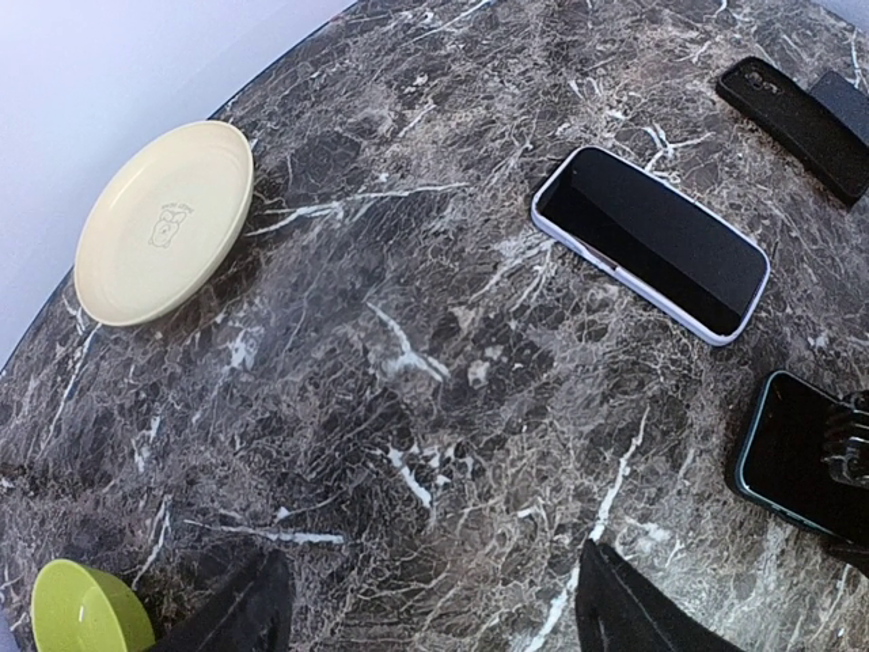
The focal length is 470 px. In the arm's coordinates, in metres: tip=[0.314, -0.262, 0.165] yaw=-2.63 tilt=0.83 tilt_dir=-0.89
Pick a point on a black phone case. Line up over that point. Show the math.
Black phone case: pixel (752, 87)
Going straight down, the gripper lands at: (485, 536)
Offset right in the picture ≈ 0.255 m
Offset up in the picture ≈ 0.307 m
Picture right, in the arm's axes = (cos(yaw), sin(yaw)) = (cos(-2.63), sin(-2.63)) = (-0.872, -0.490)
Picture up, in the arm's axes = (-sin(yaw), cos(yaw)) = (0.490, -0.872)
Move = offset right × picture right + offset up × picture up = 0.255 × (-0.872, -0.490) + 0.307 × (0.490, -0.872) = (-0.072, -0.393) m
Goal = tip + move = (0.314, -0.262) + (-0.072, -0.393) = (0.242, -0.655) m
Distance to move = √((-0.072)² + (-0.393)²) = 0.400 m
Lined up before moving (within 0.02 m)? 0.400 ≥ 0.02, so no
